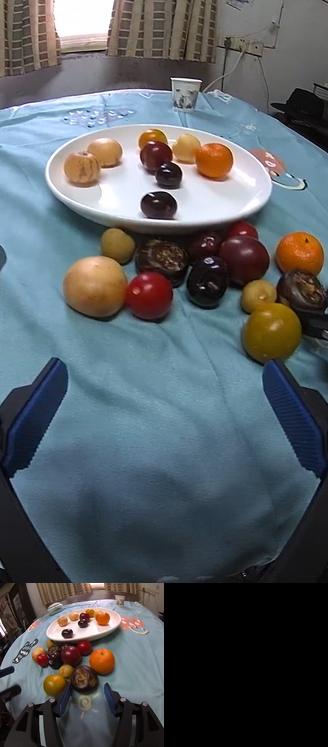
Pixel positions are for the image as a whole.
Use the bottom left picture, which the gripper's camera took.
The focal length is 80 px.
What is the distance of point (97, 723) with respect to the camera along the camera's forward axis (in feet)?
0.29

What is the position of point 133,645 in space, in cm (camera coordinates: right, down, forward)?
(12.5, -4.8, 15.4)

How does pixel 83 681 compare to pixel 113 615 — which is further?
pixel 113 615

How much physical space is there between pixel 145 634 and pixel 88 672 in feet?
0.72

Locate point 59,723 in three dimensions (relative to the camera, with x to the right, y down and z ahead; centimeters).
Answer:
(-3.9, 9.4, 9.6)

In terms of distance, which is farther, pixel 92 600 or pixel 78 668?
pixel 92 600

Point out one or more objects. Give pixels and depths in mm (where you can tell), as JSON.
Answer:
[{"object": "yellow fruit", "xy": [54, 684], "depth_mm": 112}, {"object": "brown chestnut-like fruit", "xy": [84, 679], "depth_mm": 110}, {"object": "white plate", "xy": [112, 625]}]

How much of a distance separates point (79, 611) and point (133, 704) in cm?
38.7

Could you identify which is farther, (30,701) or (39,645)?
(39,645)

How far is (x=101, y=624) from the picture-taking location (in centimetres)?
22.3

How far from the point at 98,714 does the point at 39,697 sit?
11.7 cm

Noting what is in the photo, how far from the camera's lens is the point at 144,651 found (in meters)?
0.14

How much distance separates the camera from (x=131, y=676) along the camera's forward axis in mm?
115

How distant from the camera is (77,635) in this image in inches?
8.41

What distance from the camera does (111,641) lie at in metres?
0.18

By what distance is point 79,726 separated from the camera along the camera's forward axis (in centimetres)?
8.9

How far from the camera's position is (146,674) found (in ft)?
0.35
